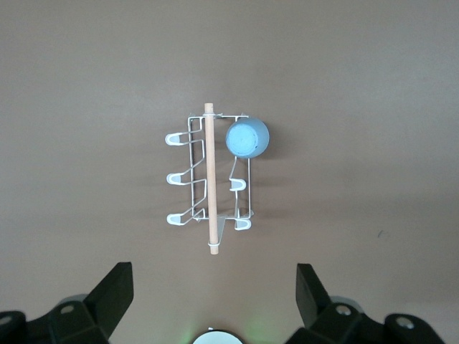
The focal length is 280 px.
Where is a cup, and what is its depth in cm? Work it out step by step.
Pixel: (247, 138)
Edge pixels: (247, 118), (247, 158)
Size in pixels = 158 − 118 = 40 px
True size ≈ 6.7 cm
Depth = focal length × true size / size in pixels = 280 × 6.7 / 40 = 46.9 cm
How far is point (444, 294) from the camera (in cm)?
64.5
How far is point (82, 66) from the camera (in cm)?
60.4
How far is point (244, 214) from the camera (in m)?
0.64
